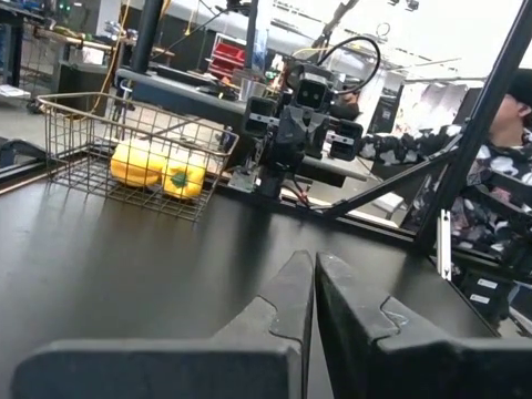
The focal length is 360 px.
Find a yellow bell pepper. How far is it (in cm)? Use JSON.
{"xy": [139, 164], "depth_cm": 58.9}
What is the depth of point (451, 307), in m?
0.566
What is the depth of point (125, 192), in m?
0.575
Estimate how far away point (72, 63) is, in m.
3.419
